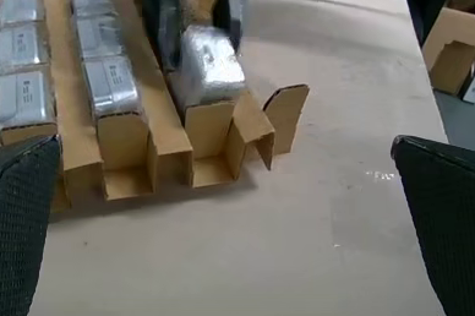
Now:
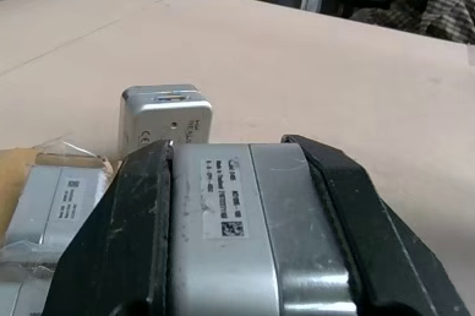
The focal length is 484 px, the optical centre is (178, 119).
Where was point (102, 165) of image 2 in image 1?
out of view
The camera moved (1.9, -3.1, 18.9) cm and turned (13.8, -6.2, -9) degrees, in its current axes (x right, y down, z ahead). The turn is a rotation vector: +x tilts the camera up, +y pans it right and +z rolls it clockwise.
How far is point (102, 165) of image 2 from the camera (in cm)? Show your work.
Match in image 1: out of view, so can't triangulate
Depth: about 16.0 cm
